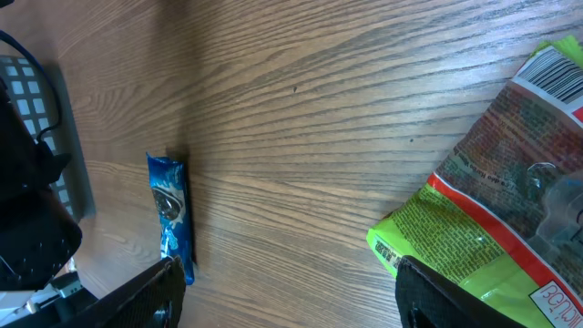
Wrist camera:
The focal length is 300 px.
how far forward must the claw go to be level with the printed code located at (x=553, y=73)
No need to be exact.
Roughly 7 centimetres.

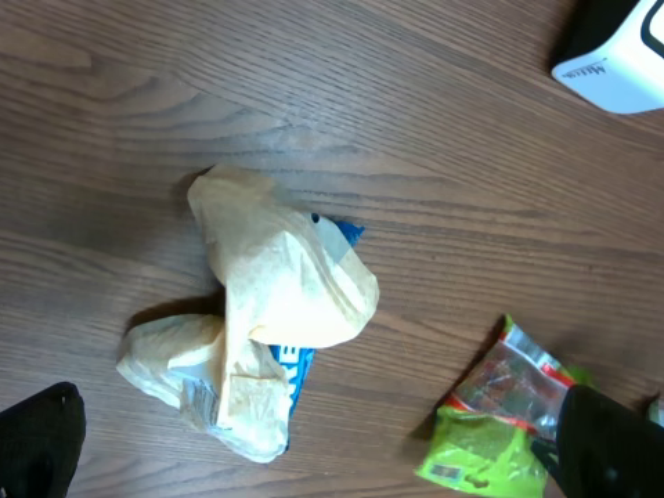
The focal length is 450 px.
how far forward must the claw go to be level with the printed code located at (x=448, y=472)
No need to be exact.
Roughly 21 centimetres.

